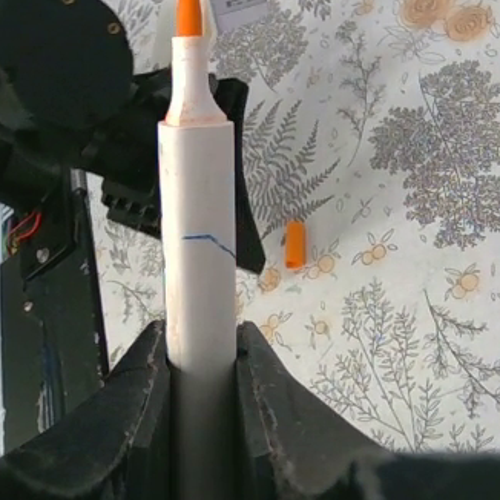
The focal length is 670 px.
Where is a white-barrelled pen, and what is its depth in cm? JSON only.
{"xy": [197, 134], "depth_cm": 10.6}
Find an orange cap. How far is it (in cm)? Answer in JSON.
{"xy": [296, 236], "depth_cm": 44.9}
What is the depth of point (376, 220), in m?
0.417
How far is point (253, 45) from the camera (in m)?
0.565
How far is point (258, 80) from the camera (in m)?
0.543
